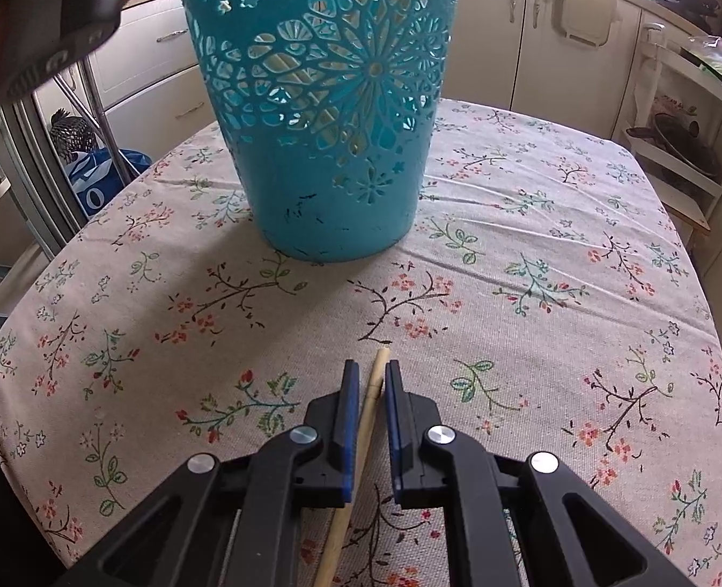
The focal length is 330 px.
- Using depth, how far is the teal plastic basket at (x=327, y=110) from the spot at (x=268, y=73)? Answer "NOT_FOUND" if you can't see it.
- Just about 26 mm.
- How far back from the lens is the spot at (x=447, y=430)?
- 79 mm or so.
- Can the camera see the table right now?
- yes
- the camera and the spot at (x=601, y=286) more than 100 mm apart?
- yes
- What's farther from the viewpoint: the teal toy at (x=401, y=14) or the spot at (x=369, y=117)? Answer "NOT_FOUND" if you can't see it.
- NOT_FOUND
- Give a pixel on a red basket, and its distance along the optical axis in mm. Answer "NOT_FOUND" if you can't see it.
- NOT_FOUND
